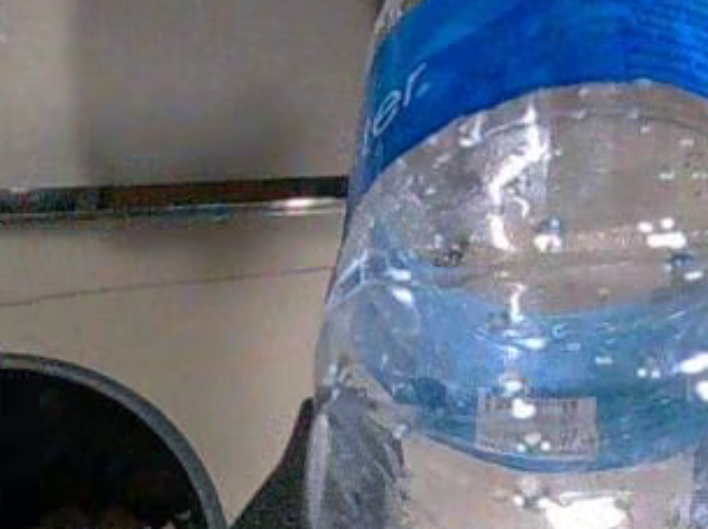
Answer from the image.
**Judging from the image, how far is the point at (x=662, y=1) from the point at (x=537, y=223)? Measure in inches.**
1.1

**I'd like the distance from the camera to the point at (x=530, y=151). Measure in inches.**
3.2

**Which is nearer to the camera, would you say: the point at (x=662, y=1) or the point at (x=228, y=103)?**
point at (x=662, y=1)

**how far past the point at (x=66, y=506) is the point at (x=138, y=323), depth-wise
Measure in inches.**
5.5

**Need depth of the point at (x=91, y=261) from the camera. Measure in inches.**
34.0

